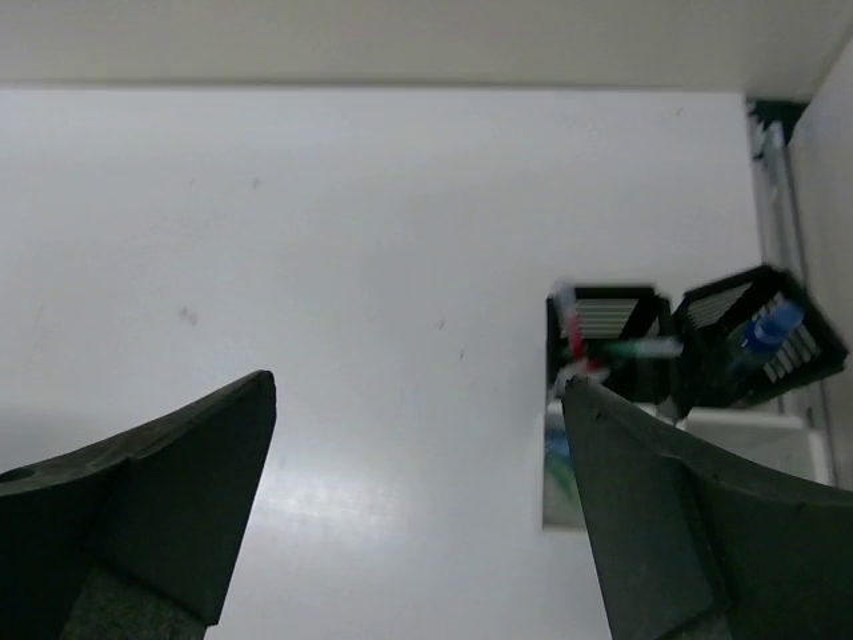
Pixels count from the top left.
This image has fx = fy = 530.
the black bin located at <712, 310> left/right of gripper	right
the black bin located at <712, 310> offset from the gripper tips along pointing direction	18.1 cm
